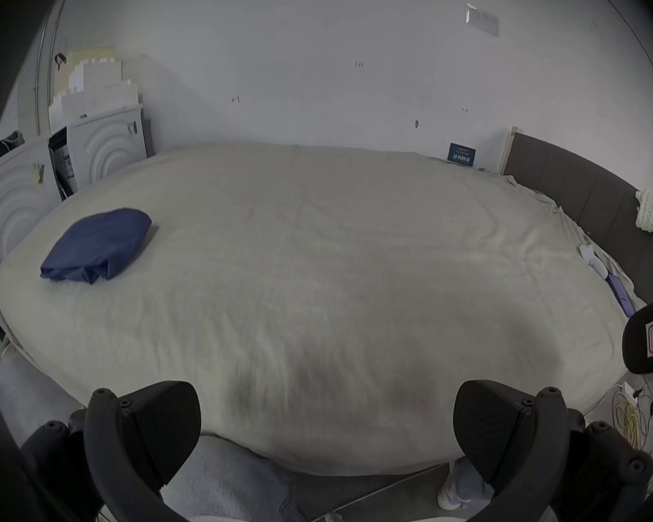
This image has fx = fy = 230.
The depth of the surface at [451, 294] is 10 inches.
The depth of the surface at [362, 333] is 8 inches.
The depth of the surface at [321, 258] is 12 inches.
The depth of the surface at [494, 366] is 7 inches.
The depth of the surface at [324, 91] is 38 inches.
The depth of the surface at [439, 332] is 9 inches.
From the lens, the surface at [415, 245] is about 13 inches away.
